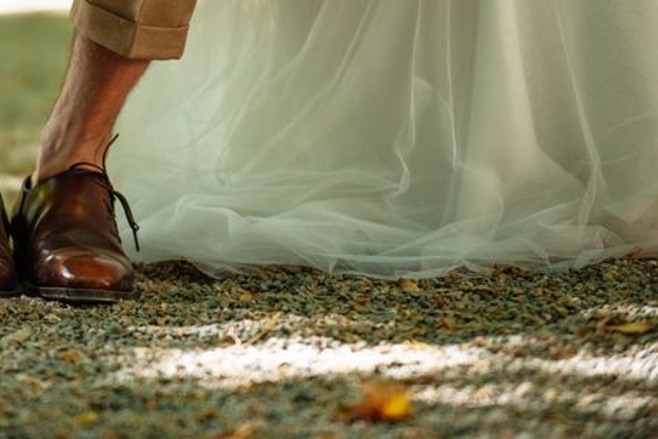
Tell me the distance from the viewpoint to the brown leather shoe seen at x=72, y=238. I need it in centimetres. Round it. 203
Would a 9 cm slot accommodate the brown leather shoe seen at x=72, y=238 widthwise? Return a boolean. false
